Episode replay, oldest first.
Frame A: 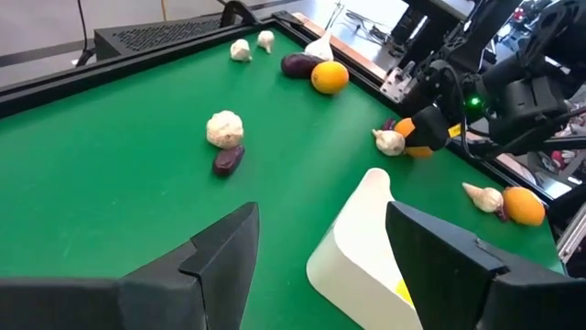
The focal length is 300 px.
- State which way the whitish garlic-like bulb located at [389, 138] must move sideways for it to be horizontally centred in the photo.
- Left
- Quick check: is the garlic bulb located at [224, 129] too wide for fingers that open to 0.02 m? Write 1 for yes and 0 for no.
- 1
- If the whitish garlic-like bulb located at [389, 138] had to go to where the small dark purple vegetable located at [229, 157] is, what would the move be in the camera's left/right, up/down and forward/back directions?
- 0.234 m to the left, then 0.036 m down, then 0.149 m back
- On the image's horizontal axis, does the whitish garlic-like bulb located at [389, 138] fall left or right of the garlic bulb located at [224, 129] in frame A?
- Right
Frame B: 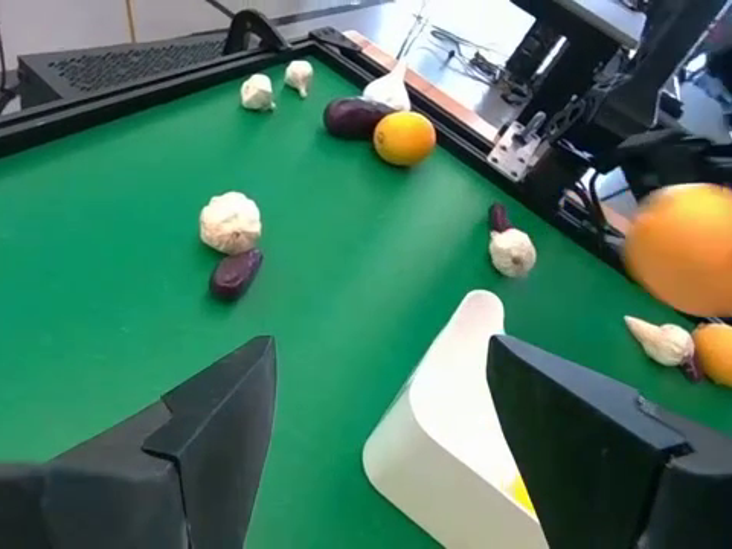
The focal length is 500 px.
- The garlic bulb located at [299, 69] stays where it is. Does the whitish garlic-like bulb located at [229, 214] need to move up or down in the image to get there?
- Up
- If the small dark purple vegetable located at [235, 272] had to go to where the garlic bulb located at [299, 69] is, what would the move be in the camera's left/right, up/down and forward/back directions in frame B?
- 0.027 m to the right, then 0.242 m up, then 0.234 m forward
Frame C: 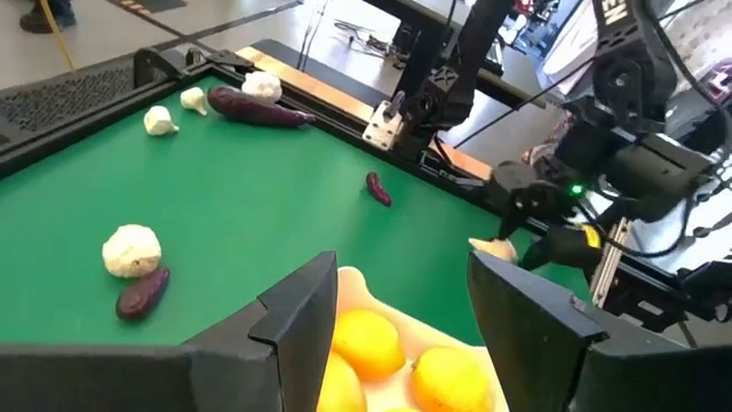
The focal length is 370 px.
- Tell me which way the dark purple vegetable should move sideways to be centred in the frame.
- Right
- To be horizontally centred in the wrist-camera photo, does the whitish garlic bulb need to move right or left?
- Right
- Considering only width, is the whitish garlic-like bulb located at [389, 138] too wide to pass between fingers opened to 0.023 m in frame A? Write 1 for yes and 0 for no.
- 1
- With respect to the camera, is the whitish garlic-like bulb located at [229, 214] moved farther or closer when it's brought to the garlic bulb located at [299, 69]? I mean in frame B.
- Farther
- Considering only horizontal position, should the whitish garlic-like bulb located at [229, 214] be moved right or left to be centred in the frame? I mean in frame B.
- Right
